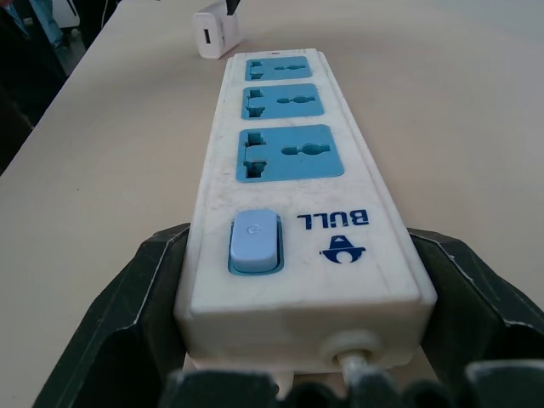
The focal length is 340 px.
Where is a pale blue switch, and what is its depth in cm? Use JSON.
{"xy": [253, 240], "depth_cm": 7.6}
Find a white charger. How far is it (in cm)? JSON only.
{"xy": [216, 29], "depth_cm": 28.1}
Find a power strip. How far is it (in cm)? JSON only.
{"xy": [303, 274], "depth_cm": 7.3}
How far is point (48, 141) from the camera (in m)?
0.206
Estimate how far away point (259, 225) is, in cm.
7.9
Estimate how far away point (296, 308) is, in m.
0.068
